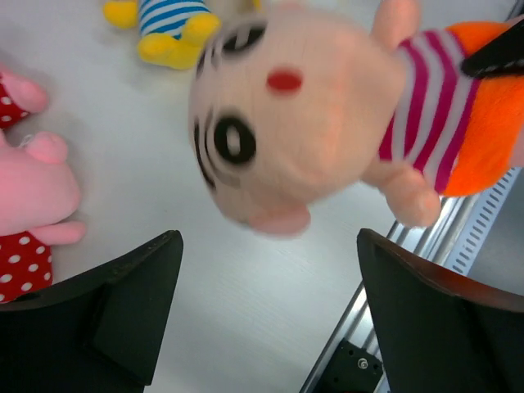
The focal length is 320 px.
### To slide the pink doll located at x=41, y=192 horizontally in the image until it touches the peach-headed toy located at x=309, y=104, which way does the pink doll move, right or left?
right

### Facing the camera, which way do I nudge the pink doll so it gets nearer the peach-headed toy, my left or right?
left

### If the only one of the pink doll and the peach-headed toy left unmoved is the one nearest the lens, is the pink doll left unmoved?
no

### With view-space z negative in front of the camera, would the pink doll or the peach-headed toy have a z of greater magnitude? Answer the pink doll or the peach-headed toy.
the pink doll

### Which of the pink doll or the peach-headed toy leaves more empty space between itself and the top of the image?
the pink doll

